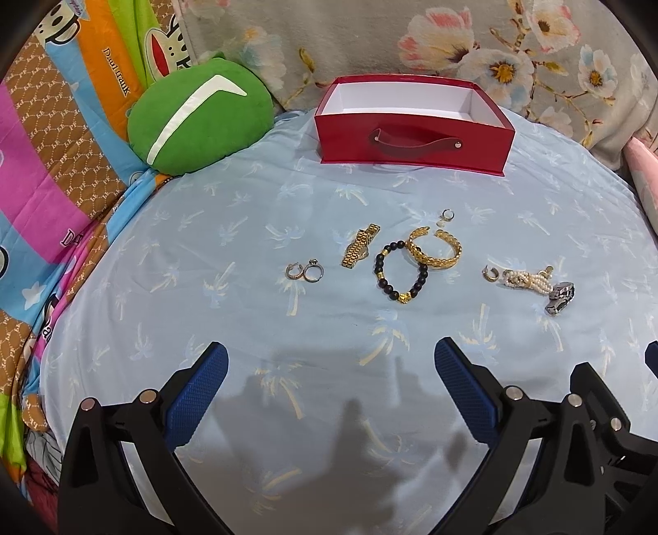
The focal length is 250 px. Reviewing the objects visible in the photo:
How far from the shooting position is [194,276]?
272mm

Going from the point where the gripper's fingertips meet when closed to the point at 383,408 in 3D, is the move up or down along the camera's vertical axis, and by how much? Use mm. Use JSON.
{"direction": "down", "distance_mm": 70}

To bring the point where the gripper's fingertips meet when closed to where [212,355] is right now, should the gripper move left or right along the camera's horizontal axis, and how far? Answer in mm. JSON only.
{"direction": "left", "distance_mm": 49}

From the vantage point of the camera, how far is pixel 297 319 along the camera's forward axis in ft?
0.730

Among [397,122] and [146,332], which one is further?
[397,122]

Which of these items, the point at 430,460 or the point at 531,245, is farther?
the point at 531,245

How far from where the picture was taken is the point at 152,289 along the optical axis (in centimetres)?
26.7

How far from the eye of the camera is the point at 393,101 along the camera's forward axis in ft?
1.607

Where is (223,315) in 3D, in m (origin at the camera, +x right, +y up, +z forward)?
(-0.104, -0.048, 0.233)

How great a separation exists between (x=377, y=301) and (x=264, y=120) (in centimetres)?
52.9

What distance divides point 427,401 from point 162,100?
2.277ft

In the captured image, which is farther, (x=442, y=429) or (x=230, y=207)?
(x=230, y=207)

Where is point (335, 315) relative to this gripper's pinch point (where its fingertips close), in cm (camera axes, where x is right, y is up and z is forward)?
(0.6, -0.7, 9.1)

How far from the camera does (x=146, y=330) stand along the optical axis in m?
0.228

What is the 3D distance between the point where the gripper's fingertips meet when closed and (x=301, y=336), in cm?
8.8

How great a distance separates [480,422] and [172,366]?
25.0cm

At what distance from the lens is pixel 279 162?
424 millimetres

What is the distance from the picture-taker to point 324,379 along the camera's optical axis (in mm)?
184

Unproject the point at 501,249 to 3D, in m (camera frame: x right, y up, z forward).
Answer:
(0.200, 0.021, 0.245)

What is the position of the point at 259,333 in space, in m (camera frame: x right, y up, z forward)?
(-0.063, -0.060, 0.217)

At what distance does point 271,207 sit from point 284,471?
1.015 feet

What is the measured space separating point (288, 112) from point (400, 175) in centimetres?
41.3

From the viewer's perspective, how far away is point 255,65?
1.506 feet

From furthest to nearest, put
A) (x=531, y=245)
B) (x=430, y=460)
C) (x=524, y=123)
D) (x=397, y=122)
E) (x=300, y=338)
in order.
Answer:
(x=524, y=123)
(x=397, y=122)
(x=531, y=245)
(x=300, y=338)
(x=430, y=460)

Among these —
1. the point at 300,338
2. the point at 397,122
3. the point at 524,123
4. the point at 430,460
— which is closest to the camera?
the point at 430,460

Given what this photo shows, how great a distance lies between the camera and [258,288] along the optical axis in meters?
0.250

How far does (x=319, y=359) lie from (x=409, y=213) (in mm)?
205
